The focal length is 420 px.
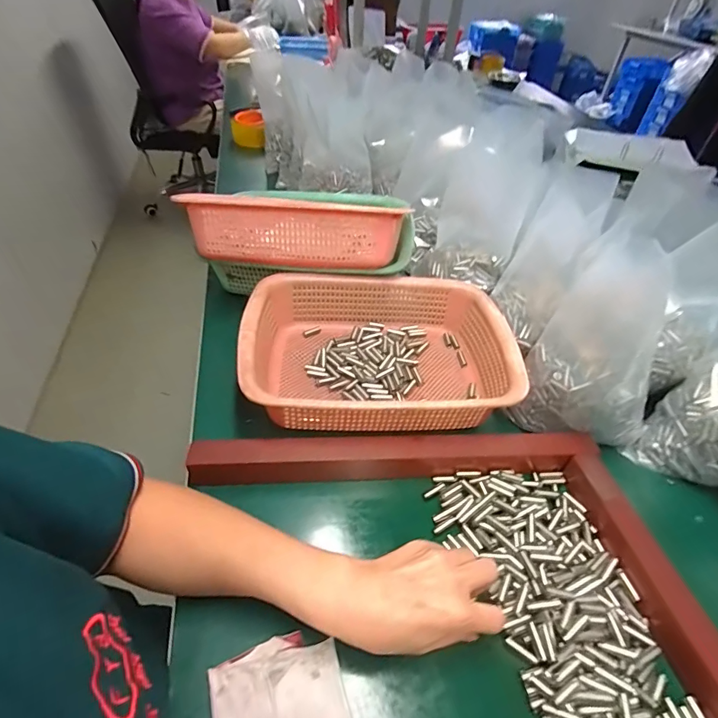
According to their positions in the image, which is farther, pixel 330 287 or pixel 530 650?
pixel 330 287

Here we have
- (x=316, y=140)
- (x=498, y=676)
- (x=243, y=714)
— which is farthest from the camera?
(x=316, y=140)

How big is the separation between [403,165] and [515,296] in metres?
0.32

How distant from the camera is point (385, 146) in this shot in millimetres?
746

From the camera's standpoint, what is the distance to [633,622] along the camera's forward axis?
0.33m

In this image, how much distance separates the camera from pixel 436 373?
523mm

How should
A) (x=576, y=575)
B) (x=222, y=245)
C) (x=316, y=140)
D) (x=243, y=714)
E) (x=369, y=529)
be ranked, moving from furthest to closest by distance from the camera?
(x=316, y=140) → (x=222, y=245) → (x=369, y=529) → (x=576, y=575) → (x=243, y=714)

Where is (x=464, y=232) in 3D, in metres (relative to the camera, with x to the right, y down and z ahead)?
(0.147, -0.175, 0.575)

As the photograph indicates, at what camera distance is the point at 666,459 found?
0.44m

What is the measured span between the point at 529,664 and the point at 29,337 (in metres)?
2.00

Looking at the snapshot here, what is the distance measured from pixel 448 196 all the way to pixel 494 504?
15.99 inches

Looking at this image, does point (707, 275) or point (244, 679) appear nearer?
point (244, 679)

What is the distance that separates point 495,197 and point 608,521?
0.40 metres

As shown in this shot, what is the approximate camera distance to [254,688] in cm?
29.5

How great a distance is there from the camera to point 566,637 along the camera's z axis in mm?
315

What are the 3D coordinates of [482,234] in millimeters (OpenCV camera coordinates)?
(169, -171, 568)

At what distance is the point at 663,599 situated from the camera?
345 millimetres

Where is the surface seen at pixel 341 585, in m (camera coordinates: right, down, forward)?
(-0.012, 0.154, 0.290)

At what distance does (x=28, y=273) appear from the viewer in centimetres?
157.9

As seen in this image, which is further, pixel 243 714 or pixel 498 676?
pixel 498 676

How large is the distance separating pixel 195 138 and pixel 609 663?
2349mm

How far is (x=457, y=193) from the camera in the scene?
1.878 feet

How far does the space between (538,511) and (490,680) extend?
0.473 feet
